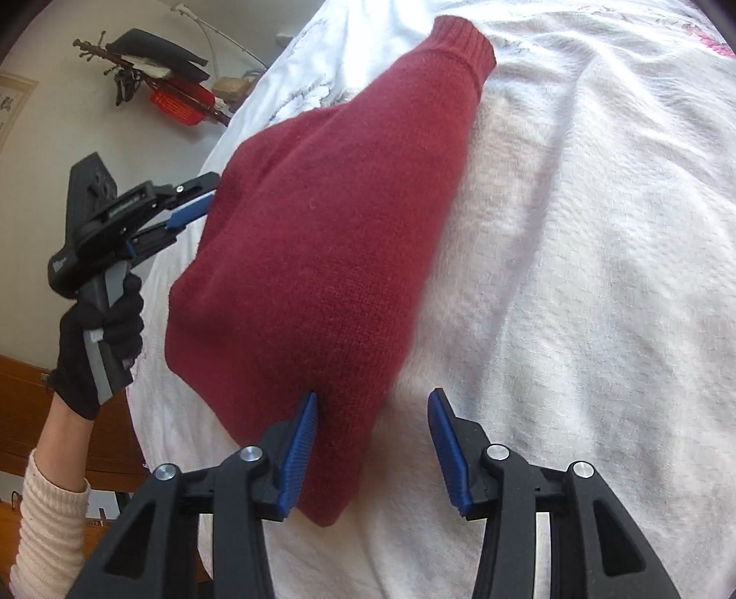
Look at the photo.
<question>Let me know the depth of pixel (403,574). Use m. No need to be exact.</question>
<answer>0.10 metres</answer>
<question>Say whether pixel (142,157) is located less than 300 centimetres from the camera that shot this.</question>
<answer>yep</answer>
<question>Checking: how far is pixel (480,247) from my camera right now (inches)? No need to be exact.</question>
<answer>5 inches</answer>
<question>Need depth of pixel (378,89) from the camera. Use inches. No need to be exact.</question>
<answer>6 inches</answer>
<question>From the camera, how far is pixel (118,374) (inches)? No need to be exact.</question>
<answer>7 inches</answer>
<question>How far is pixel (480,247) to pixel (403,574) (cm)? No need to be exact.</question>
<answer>17 centimetres</answer>
